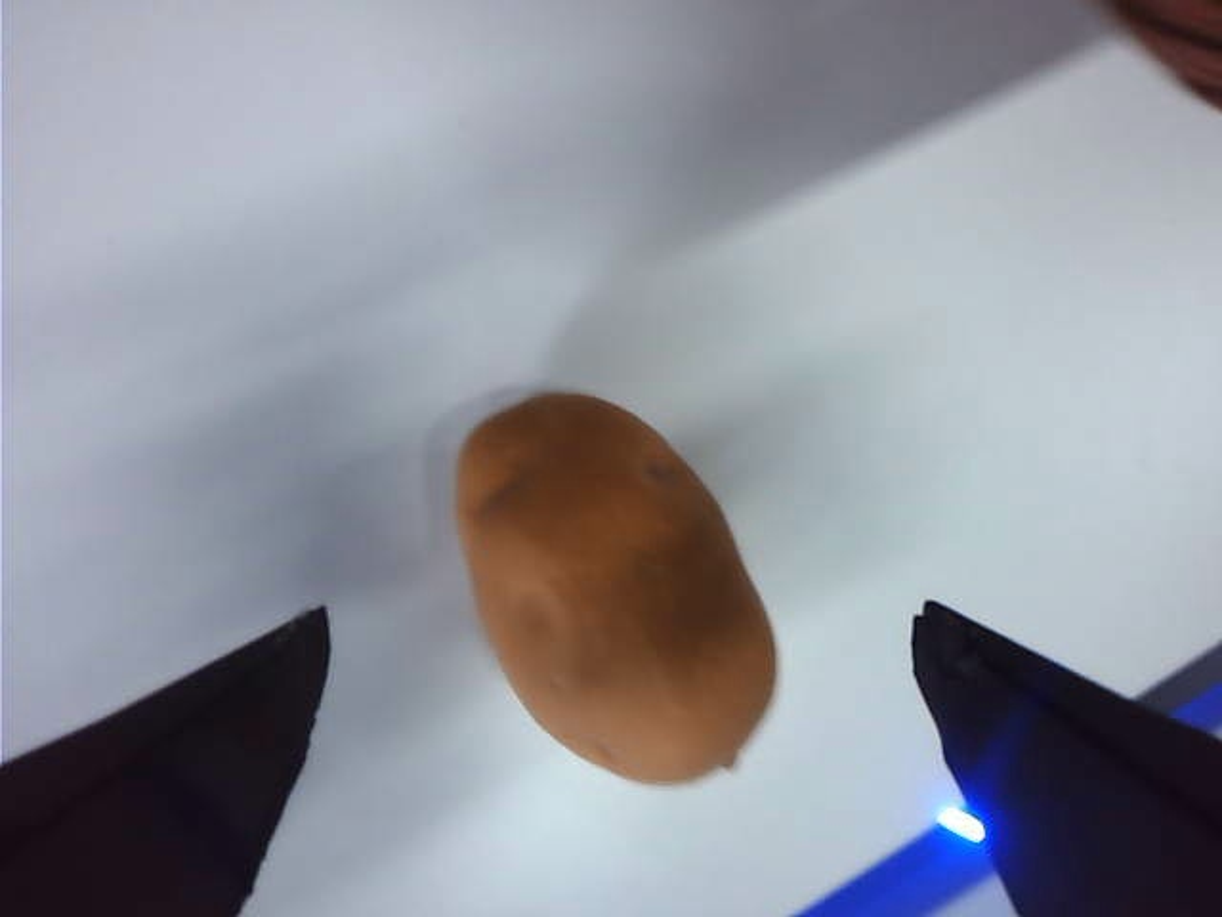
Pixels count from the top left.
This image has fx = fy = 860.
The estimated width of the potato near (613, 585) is 5.6 cm.
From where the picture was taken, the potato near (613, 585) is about 16.5 cm away.
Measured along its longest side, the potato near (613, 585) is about 8.7 cm.
